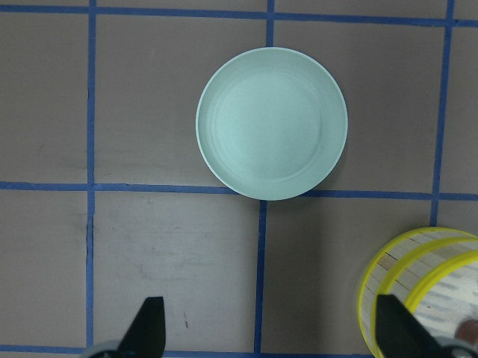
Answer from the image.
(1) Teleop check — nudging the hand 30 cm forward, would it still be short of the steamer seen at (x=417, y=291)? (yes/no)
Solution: no
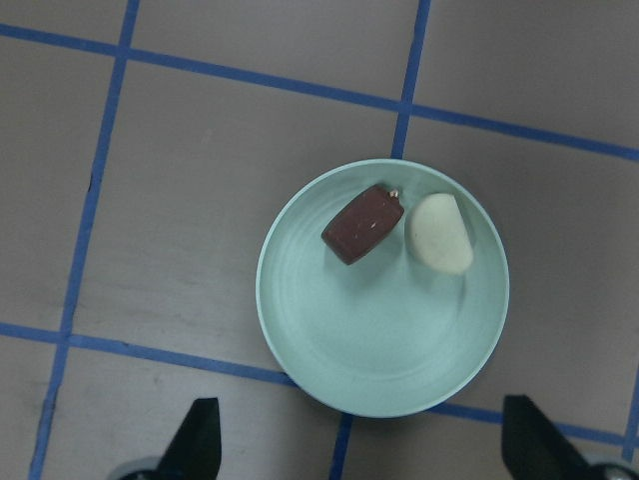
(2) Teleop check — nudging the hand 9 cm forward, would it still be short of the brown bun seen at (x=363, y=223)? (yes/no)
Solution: yes
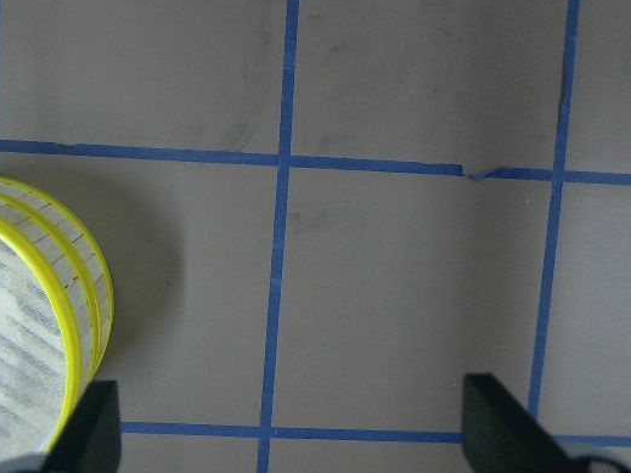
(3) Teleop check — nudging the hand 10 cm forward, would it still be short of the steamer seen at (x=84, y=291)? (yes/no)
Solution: yes
